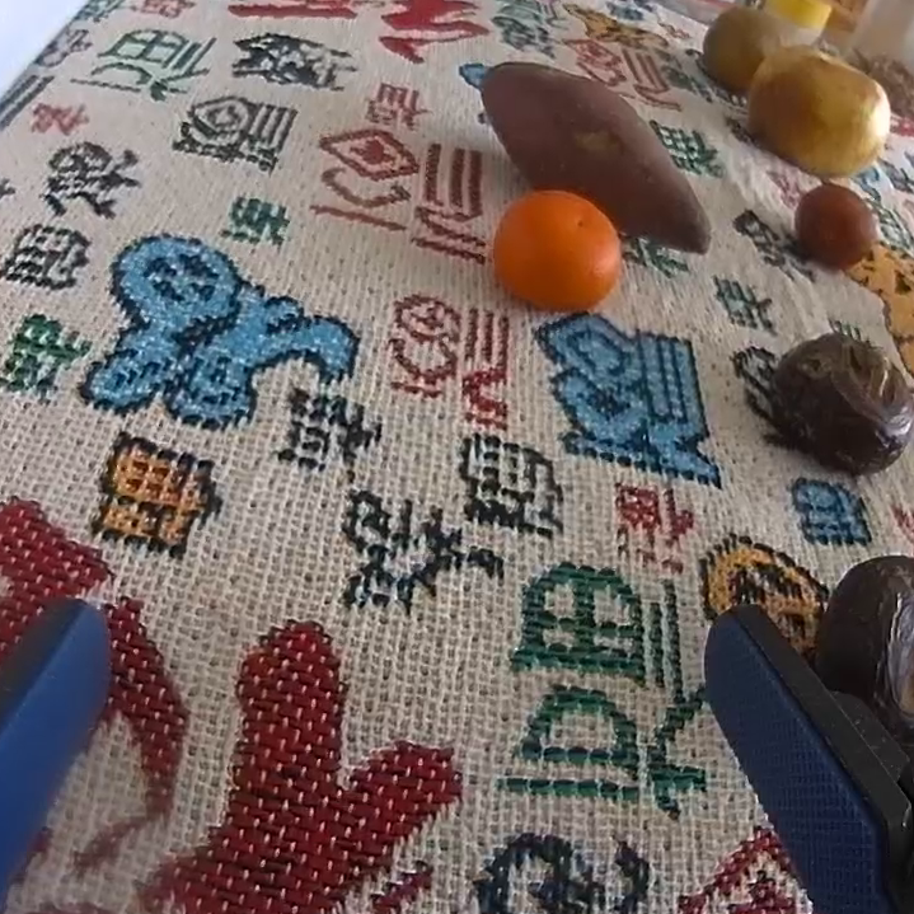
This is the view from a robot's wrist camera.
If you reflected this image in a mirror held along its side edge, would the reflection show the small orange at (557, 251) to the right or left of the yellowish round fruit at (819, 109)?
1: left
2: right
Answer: 2
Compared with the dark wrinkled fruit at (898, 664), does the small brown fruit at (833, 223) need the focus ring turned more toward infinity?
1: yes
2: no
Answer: 1
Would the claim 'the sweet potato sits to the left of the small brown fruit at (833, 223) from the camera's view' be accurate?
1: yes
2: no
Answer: 1
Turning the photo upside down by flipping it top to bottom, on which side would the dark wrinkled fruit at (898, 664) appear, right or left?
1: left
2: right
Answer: 2
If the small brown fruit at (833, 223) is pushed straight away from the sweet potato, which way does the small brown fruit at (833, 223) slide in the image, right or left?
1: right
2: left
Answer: 1
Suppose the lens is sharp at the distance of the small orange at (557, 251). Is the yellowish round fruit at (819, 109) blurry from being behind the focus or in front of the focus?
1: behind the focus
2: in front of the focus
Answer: 1
